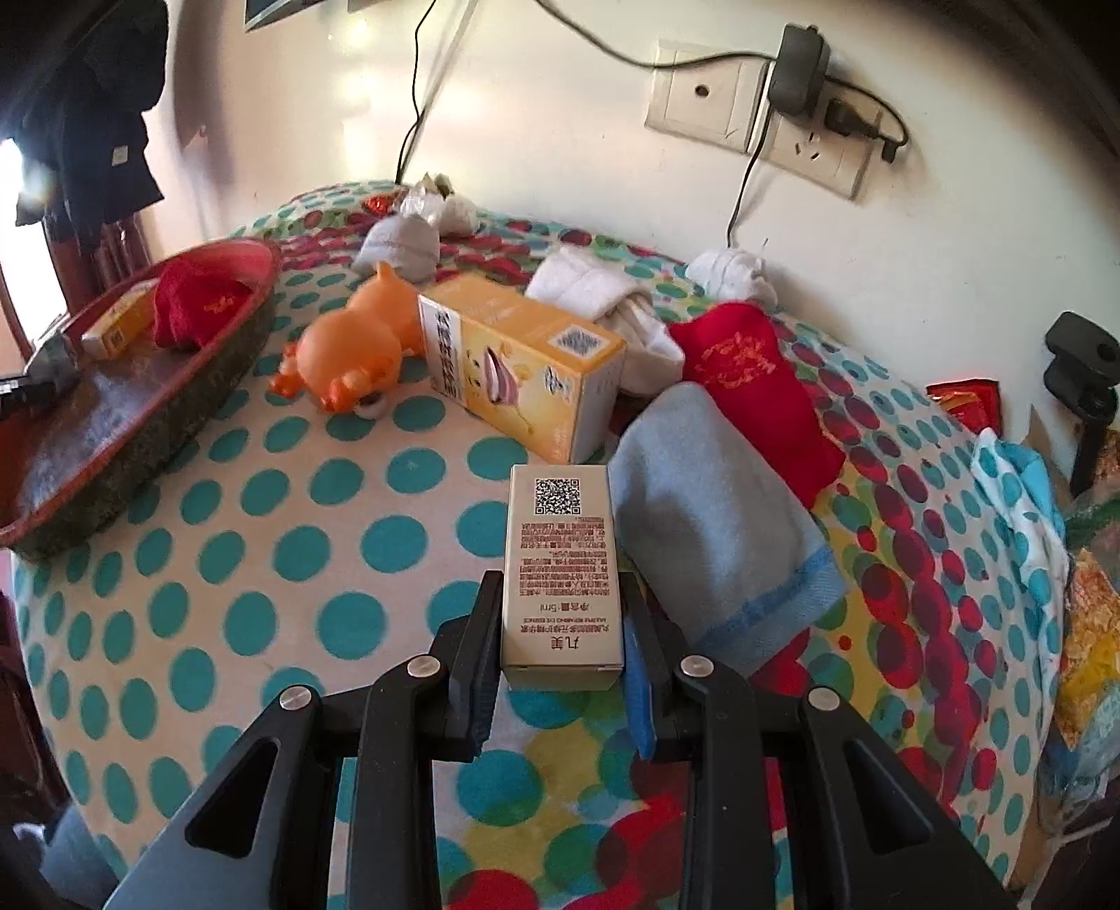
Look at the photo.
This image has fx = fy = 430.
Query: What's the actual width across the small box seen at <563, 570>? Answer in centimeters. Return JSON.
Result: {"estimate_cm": 3}
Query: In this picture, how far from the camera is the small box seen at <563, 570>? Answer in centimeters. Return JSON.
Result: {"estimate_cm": 11}
